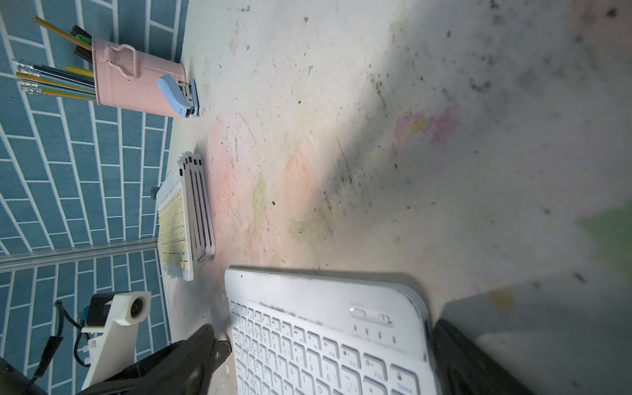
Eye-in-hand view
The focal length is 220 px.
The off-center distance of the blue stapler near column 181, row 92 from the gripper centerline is 21.1 centimetres to the left.
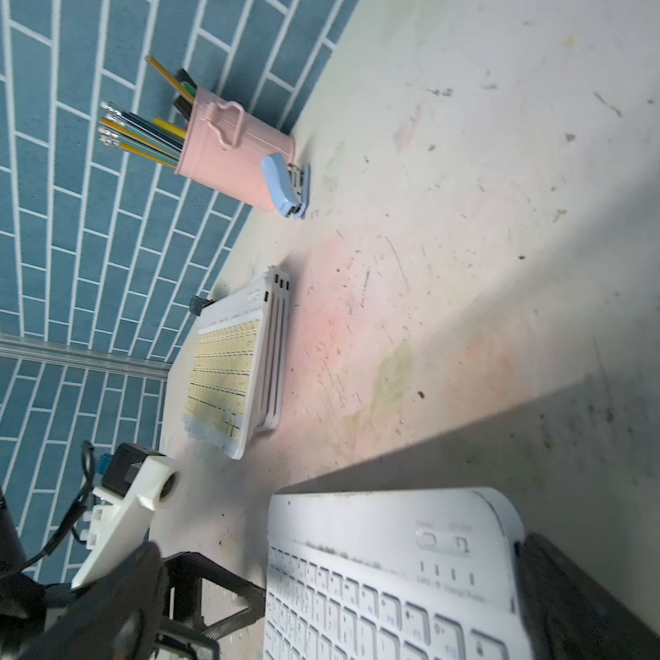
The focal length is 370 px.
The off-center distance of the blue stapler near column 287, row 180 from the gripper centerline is 4.6 centimetres to the left.
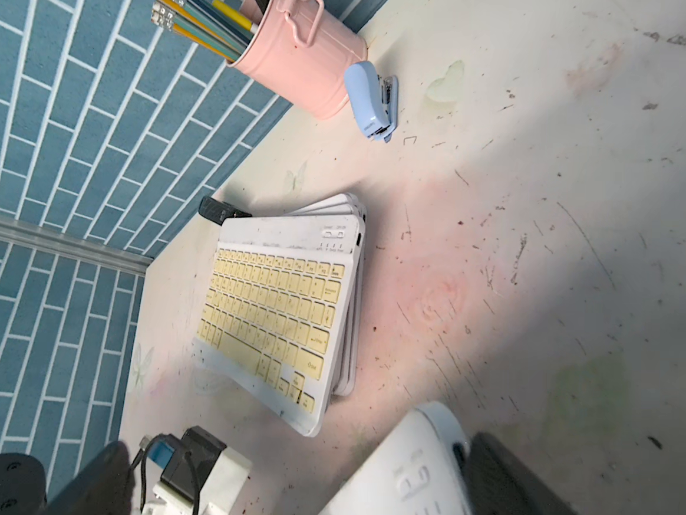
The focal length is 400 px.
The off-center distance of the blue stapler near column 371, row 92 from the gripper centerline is 6.7 centimetres to the right.
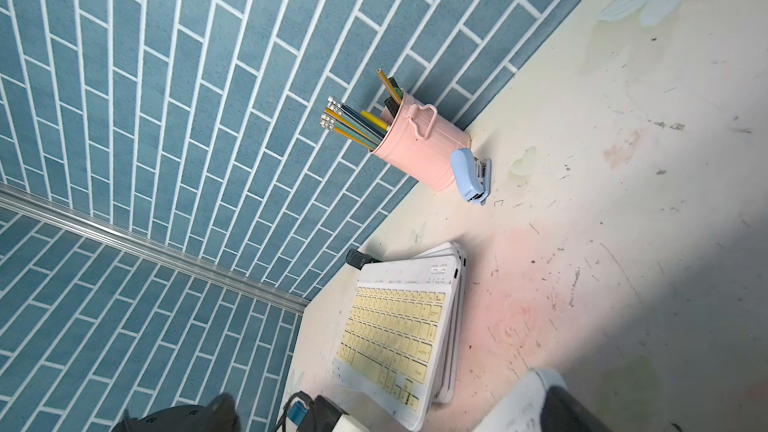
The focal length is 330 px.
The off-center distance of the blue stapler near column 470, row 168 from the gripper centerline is 10.0 centimetres to the right.
